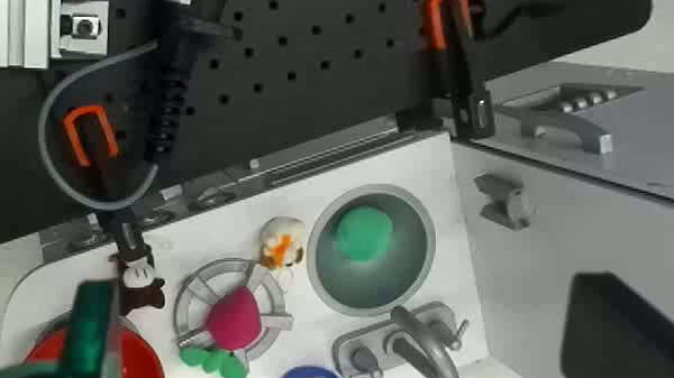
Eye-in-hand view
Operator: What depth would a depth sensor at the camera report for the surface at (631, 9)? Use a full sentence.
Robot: In this image, the depth of the surface at (631, 9) is roughly 27.2 inches.
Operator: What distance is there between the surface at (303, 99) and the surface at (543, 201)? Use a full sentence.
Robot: The surface at (543, 201) lies at a distance from the surface at (303, 99) of about 14.9 inches.
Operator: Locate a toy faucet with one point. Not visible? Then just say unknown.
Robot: (427, 351)
